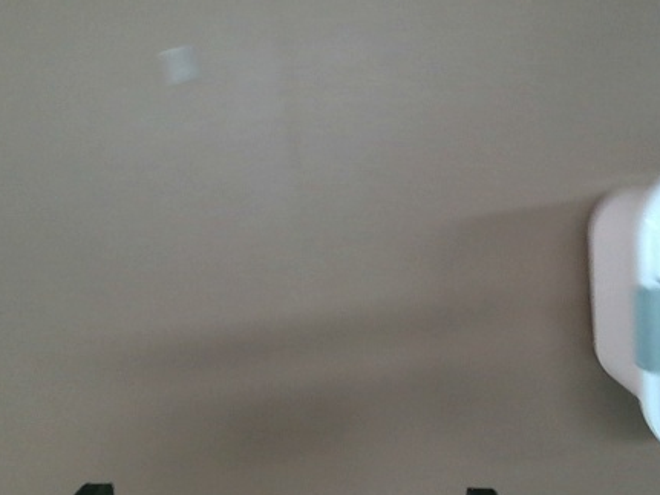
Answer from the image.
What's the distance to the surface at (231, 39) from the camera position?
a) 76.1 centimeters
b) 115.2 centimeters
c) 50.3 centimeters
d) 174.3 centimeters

c)

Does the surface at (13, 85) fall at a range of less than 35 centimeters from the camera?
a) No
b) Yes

a)

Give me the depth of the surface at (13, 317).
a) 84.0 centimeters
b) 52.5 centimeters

b)

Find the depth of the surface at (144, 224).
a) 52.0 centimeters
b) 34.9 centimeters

a)

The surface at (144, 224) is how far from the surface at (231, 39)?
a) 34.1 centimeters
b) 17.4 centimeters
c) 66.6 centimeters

b)

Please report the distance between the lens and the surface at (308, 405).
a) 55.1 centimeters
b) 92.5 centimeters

a)

